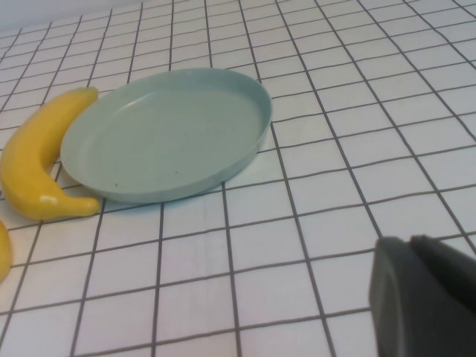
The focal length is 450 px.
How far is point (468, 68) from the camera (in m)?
0.43
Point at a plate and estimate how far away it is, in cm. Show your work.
Pixel: (169, 135)
Endpoints: (63, 162), (270, 110)
Span in pixels = √((270 − 63)² + (162 − 110)²) = 213 px
Physical span ≈ 18.5 cm
Distance from the camera = focal length × physical span ÷ span in pixels = 450 × 18.5 ÷ 213 = 39.1 cm
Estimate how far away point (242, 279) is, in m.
0.29
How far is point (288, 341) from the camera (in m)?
0.25
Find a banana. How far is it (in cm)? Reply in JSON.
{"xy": [32, 149], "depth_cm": 38.7}
